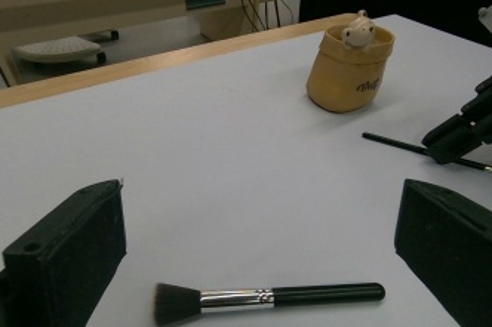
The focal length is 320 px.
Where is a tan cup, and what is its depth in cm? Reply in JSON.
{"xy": [347, 68], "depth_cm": 33.6}
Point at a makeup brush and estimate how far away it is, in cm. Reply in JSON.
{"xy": [181, 302], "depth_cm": 19.6}
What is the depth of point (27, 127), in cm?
34.3
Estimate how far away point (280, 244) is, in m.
0.241
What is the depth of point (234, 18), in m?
1.741
